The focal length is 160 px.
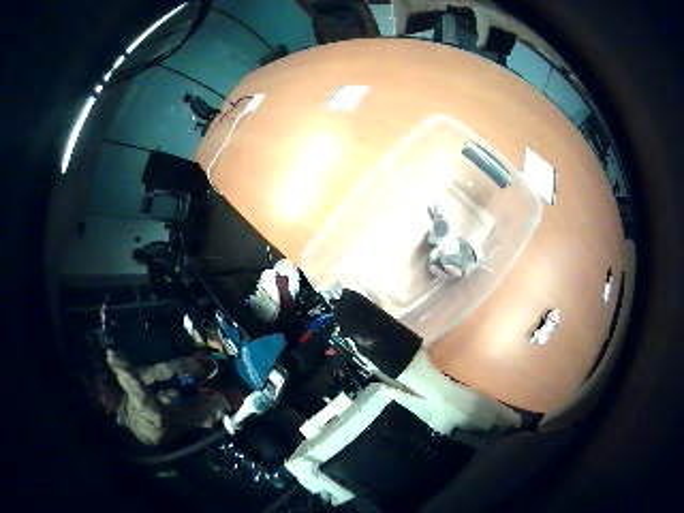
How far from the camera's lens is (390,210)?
0.444m

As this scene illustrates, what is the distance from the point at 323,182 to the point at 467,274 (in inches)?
20.29

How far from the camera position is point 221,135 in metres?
1.002

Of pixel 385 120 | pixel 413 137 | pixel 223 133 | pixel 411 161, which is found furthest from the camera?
pixel 223 133

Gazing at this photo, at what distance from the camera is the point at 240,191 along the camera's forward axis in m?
0.759

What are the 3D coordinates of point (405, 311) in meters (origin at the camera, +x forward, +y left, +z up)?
(0.417, -0.184, -0.164)

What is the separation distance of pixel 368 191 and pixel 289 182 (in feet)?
1.411

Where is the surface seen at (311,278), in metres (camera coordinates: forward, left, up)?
(0.336, 0.059, -0.056)

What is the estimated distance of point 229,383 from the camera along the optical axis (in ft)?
1.696

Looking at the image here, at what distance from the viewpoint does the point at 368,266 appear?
466mm

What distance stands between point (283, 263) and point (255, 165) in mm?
749

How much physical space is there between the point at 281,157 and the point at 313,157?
187 millimetres

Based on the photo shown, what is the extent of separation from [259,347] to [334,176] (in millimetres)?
669

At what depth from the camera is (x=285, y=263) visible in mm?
1225

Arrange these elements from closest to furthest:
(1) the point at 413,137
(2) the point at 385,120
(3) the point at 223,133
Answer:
(1) the point at 413,137, (2) the point at 385,120, (3) the point at 223,133

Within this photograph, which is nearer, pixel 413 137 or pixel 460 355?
pixel 413 137

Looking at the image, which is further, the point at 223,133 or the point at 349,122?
the point at 223,133

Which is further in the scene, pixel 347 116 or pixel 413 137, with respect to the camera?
pixel 347 116

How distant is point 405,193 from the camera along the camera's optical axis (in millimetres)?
427

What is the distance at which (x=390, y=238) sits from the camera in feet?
1.452

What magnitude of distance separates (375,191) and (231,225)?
2.528m

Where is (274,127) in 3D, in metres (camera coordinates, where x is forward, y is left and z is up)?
(0.688, 0.343, 0.669)

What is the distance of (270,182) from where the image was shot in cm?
66.0
